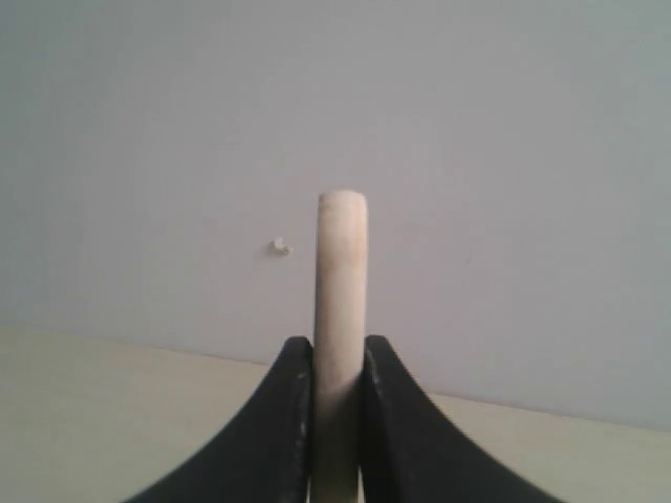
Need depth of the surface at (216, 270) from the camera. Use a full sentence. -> Measured from the camera, the surface at (216, 270) is 53.2 cm away.
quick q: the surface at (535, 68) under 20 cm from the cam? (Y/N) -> N
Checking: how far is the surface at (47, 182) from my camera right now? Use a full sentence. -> The image puts the surface at (47, 182) at a depth of 60.4 cm.
